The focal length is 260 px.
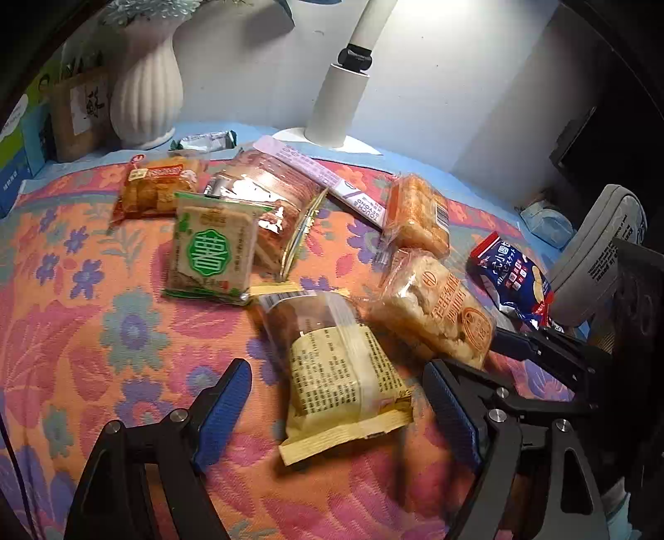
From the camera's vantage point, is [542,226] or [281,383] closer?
[281,383]

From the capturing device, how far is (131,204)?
0.437ft

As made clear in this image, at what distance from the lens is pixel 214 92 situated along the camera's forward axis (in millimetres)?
232

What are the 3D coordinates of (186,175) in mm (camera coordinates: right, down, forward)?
(-103, -83, 144)

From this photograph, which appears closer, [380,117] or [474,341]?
[474,341]

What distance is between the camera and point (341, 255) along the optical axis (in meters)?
0.18

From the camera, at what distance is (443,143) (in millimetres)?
347

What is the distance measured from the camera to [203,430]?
0.07 metres

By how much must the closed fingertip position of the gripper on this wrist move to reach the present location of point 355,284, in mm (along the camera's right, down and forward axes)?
(15, -41, 42)

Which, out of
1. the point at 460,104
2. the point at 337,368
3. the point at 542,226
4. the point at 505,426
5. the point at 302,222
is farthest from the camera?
the point at 542,226

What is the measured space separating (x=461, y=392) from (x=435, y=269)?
80 mm

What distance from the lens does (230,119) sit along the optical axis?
0.897 feet

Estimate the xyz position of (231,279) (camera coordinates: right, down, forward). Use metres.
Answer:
(-0.053, -0.007, 0.125)

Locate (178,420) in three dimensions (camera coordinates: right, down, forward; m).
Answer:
(-0.052, 0.042, 0.067)

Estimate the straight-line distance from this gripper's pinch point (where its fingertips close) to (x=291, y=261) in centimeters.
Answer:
6.8

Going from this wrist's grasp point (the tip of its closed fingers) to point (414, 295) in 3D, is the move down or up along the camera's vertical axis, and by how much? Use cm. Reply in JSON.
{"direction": "up", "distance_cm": 3.4}

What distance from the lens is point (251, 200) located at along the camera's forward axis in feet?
0.46

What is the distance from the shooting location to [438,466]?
4.68 inches

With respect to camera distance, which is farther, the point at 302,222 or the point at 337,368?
the point at 302,222

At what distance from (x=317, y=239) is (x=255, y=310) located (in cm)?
7.3

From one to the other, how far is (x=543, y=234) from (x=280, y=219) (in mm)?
576

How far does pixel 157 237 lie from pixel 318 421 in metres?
0.15

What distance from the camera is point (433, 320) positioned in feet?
0.44

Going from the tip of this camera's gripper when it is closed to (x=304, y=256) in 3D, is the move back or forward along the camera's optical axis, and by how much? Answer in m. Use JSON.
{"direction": "forward", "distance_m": 0.041}

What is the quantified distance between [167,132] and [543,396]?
1.631ft

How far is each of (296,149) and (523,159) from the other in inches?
18.56

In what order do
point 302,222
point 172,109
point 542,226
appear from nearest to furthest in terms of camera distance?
1. point 302,222
2. point 172,109
3. point 542,226
